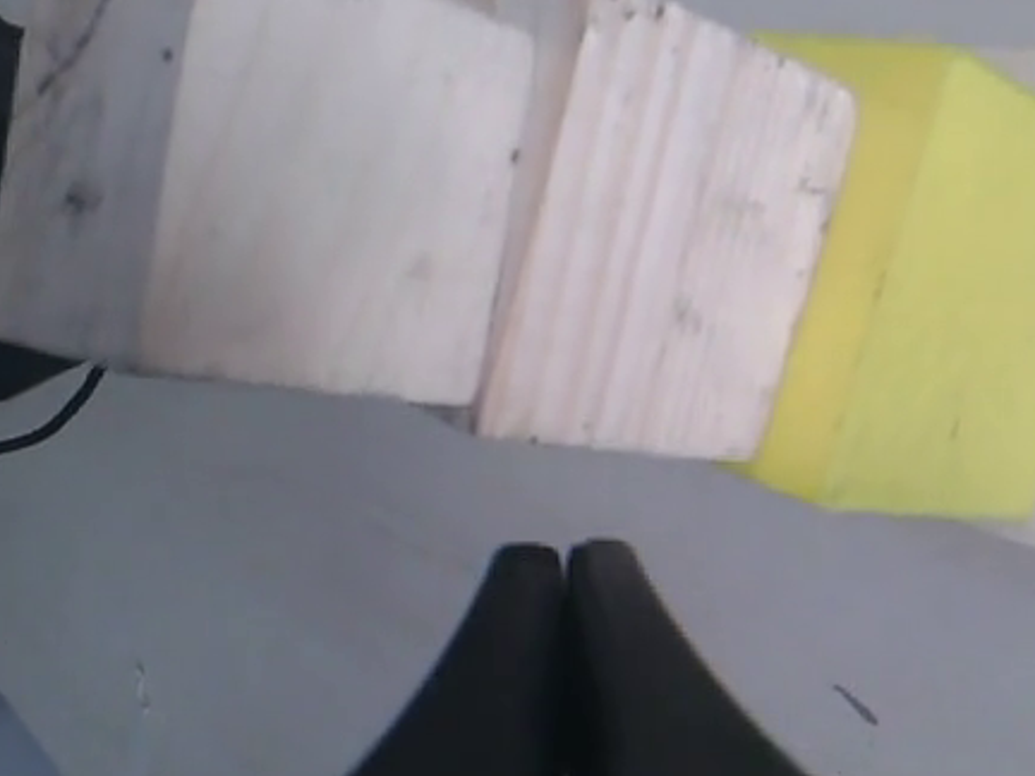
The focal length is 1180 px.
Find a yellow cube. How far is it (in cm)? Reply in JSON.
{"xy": [940, 338], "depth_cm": 16.2}
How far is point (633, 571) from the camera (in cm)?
10.9
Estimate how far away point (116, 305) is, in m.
0.102
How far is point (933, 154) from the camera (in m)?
0.152
